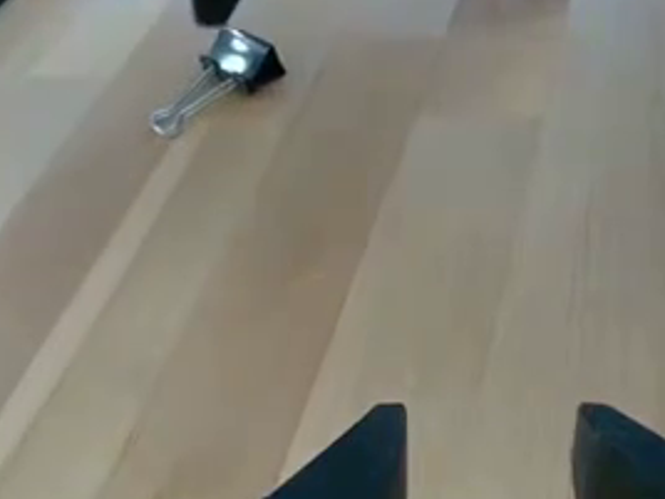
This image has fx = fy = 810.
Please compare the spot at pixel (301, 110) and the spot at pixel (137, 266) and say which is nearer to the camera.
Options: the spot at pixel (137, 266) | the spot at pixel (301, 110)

the spot at pixel (137, 266)

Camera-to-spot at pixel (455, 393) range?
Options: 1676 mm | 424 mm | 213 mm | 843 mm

213 mm

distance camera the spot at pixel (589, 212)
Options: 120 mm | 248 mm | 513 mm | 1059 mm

248 mm

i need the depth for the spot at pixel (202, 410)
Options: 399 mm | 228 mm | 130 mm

228 mm

